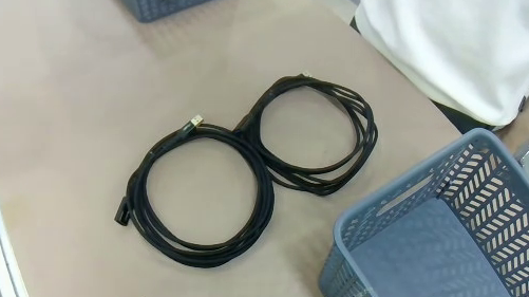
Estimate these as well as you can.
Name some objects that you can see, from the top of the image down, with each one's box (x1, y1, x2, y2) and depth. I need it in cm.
1. coiled black cable: [235, 75, 378, 196], 43.7 cm
2. coiled black cable: [115, 116, 275, 267], 41.5 cm

